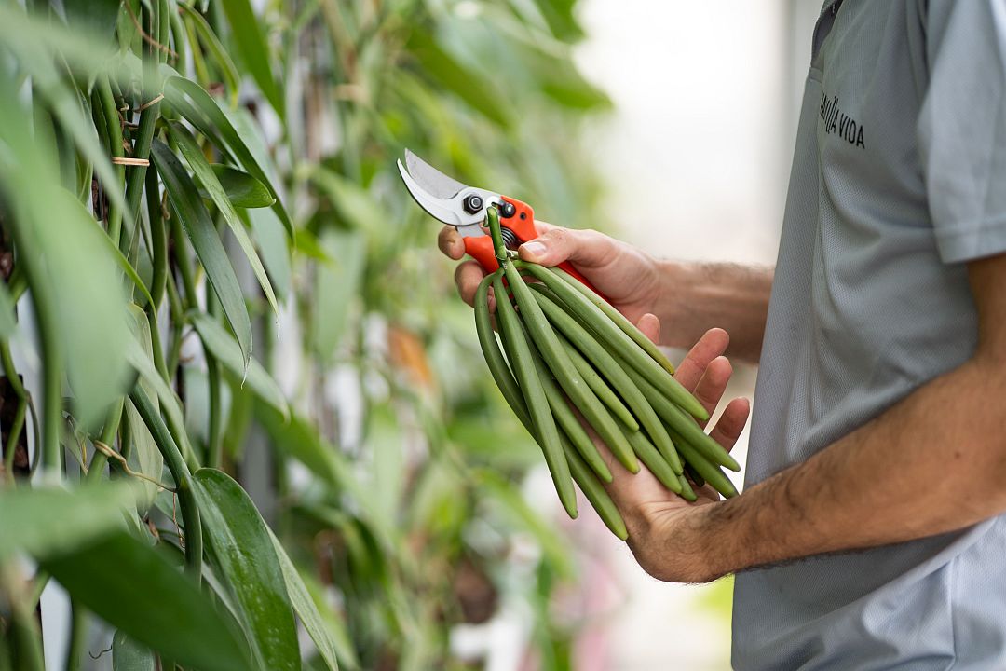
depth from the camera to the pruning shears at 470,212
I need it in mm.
1028 mm
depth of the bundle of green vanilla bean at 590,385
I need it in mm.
958 mm
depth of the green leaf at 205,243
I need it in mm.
852 mm
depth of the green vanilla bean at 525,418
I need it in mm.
982 mm
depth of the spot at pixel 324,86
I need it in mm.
1499 mm
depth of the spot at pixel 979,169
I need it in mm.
804 mm
